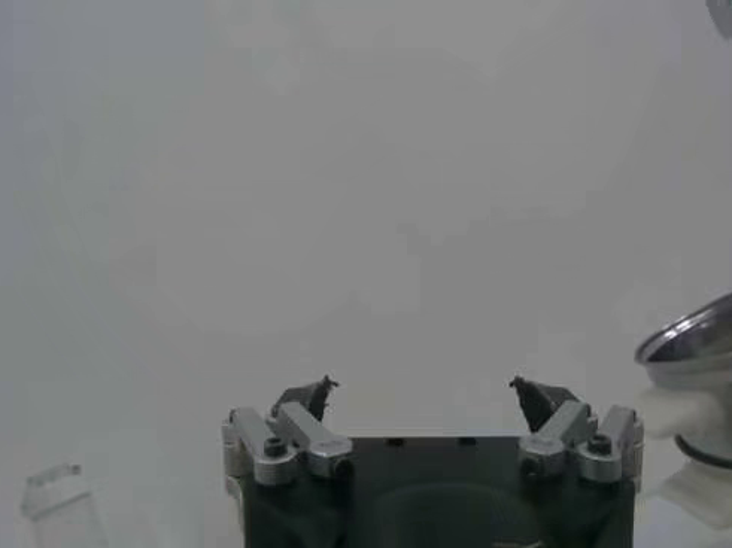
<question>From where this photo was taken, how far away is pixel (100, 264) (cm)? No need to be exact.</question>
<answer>68 cm</answer>
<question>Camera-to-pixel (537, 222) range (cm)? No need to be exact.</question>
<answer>65 cm</answer>
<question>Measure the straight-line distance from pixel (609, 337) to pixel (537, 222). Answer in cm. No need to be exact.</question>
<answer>18 cm</answer>
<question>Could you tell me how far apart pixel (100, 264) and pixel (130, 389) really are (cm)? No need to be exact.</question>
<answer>17 cm</answer>
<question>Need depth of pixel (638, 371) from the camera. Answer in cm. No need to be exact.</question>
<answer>63 cm</answer>
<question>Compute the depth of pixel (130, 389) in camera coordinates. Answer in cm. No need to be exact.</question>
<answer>67 cm</answer>
